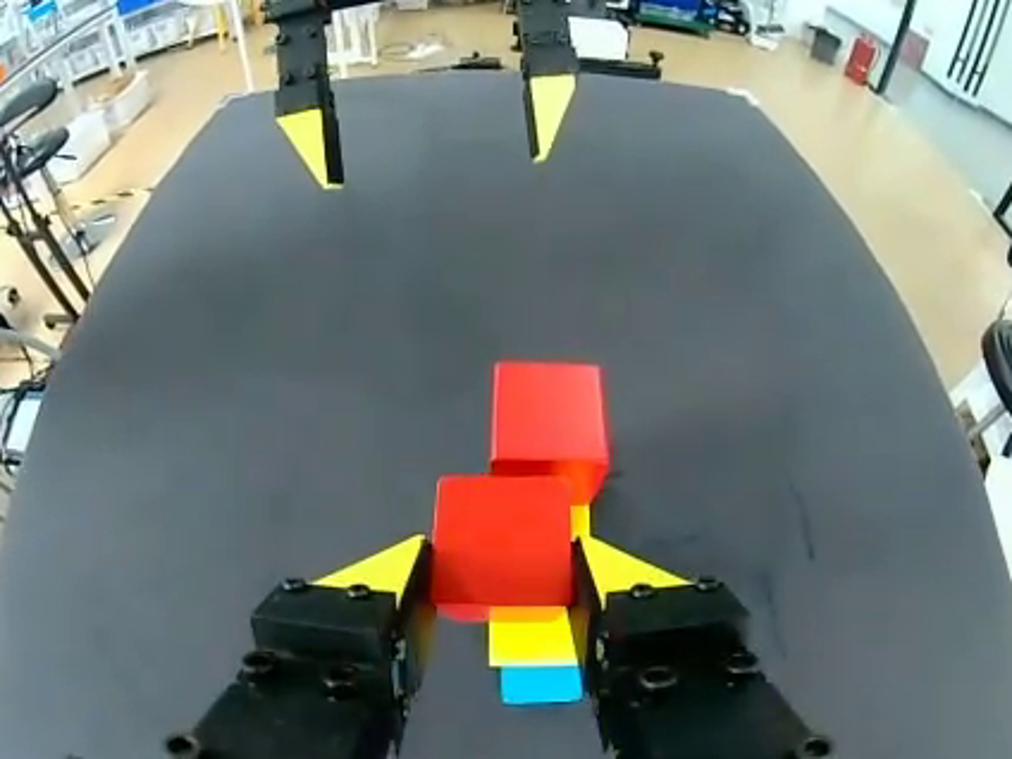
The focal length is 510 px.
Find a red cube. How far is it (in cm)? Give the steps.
Position in the image: (547, 402)
Edge pixels: (493, 430), (608, 435)
Span in the image = √((608 − 493)² + (435 − 430)²) = 115 px
Real span ≈ 2.9 cm
Distance from the camera = focal length × real span ÷ span in the image = 510 × 2.9 ÷ 115 = 12.9 cm
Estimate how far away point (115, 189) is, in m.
1.684
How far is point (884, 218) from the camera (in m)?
1.806
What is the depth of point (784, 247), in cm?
36.2
